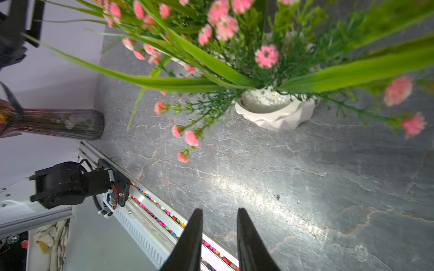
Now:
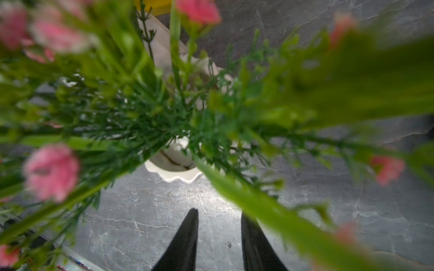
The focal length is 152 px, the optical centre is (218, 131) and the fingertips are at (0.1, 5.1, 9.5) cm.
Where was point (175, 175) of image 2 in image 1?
[259, 116]
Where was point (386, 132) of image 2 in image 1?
out of view
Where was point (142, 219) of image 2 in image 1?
[203, 168]
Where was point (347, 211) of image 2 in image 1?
[403, 181]
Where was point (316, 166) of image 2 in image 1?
[375, 138]
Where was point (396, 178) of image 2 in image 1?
out of view
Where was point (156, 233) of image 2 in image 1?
[213, 180]
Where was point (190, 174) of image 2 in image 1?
[273, 115]
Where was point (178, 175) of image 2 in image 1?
[262, 116]
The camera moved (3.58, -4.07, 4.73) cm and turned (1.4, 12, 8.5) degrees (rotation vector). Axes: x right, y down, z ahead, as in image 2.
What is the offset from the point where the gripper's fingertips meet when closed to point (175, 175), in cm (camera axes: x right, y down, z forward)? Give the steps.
In image 1: (259, 116)
Lens distortion: small
With the camera's turn undone = (259, 116) rotated by (-1.4, -12, -8.5) degrees = (224, 117)
Disparity in y = 117 - 175 = -58 px
Pixels from centre = 117 - 131 = -14 px
Depth = (focal length * move down - pixels from centre * move ahead) / disparity = (152 * (-4.07) - (-14) * 4.73) / (-58) = (-618.64 - (-66.22)) / (-58) = -552.42 / (-58) = 9.5 cm
Right of the camera ~ -2.7 cm
Down from the camera ~ 2.6 cm
From the fingertips = (right, down, depth) - fingertips = (-2.7, 2.6, 9.5) - (0.1, 5.1, 9.5) = (-2.8, -2.5, 0.0) cm
Is that point where the fingertips would close? no
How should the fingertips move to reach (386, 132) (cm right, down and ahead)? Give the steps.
In image 1: out of view, so can't triangulate
Depth by eye ~ 12.4 cm
Right of the camera = (x - centre x) * depth / focal length = (386 - 218) * 12.4 / 152 = 13.7 cm
Down from the camera = (y - centre y) * depth / focal length = (132 - 131) * 12.4 / 152 = 0.1 cm
From the fingertips = (right, down, depth) - fingertips = (13.7, 0.1, 12.4) - (0.1, 5.1, 9.5) = (13.6, -5.0, 2.9) cm
Is that point where the fingertips would close? no
